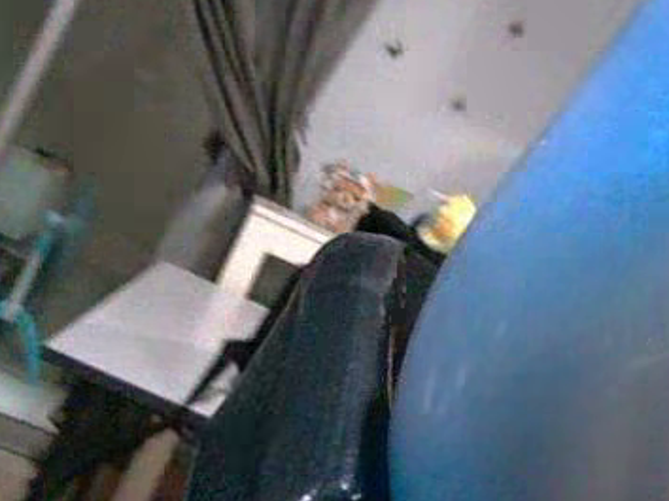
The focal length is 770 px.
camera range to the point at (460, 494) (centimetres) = 5.7
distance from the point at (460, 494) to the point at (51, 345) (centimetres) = 86.4
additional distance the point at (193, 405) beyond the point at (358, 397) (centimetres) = 79.3
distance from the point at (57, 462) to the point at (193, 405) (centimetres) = 17.8
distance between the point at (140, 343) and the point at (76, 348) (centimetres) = 8.4
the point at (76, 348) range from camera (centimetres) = 87.4
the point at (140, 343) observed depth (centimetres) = 93.9
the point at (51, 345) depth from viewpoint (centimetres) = 85.9
